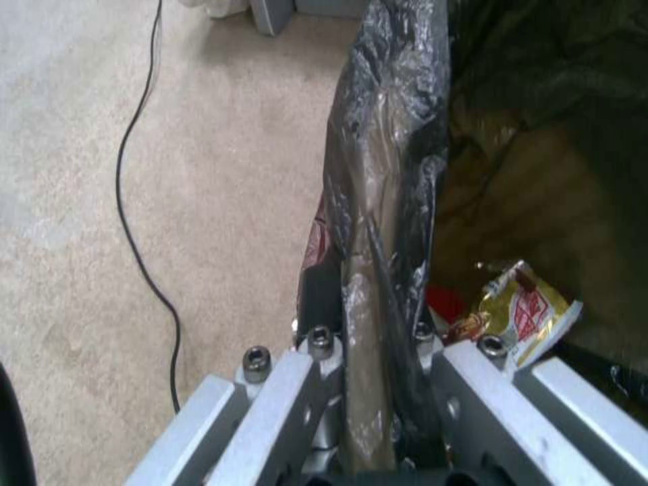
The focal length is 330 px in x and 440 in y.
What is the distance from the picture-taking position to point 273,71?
0.71m

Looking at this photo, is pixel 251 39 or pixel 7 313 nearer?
pixel 7 313

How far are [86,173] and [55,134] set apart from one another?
0.14 m

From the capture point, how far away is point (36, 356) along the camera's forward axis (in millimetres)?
510

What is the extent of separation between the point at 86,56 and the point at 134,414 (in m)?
0.71

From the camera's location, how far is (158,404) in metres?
0.47

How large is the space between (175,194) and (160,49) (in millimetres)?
351

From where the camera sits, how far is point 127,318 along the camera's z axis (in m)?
0.52

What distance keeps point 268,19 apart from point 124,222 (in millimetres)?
446

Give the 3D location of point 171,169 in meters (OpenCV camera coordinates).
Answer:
(-0.294, -0.113, 0.634)

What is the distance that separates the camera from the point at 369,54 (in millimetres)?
130

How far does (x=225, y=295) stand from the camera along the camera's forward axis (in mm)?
524

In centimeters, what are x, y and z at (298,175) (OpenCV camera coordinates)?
(-4.6, -9.7, 60.2)

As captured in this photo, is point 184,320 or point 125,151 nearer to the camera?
point 184,320

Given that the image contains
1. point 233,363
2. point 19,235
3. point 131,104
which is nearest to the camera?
point 233,363

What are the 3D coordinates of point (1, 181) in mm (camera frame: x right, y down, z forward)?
(-655, -100, 656)

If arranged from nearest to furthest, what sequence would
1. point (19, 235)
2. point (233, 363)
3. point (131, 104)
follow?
1. point (233, 363)
2. point (19, 235)
3. point (131, 104)

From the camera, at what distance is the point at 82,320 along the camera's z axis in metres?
0.53

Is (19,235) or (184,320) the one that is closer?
(184,320)

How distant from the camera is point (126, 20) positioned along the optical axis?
844 millimetres

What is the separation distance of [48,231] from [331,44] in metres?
0.63

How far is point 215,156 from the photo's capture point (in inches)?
25.09

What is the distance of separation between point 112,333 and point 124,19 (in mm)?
666
